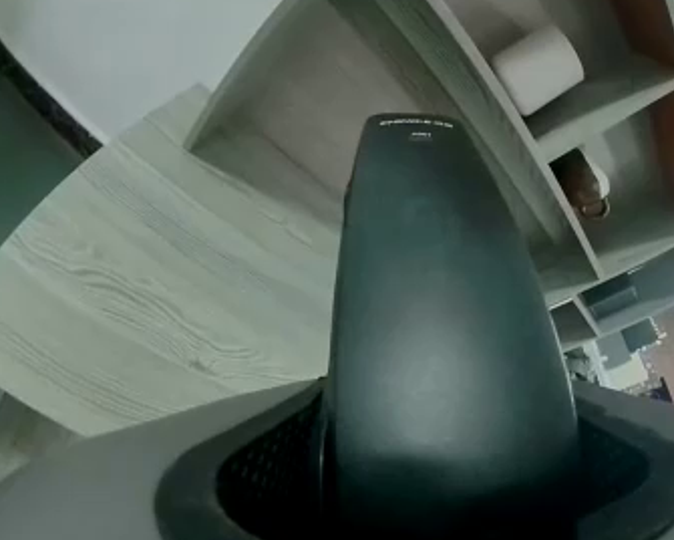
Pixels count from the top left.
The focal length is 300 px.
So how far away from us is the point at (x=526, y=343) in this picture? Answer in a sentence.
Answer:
Its depth is about 8.0 centimetres.
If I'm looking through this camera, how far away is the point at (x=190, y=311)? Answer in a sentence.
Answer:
Its depth is about 32.7 centimetres.
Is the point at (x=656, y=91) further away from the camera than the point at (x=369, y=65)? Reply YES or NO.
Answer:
NO
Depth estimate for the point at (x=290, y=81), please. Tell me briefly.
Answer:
42.5 centimetres or so.
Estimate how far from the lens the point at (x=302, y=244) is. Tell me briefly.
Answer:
46.9 centimetres or so.
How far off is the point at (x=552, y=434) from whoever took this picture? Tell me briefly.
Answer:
Estimated at 6.8 centimetres.
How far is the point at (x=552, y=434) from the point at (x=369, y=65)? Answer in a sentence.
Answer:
That's roughly 46.2 centimetres.
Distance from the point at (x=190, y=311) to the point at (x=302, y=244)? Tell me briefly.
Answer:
About 19.3 centimetres apart.
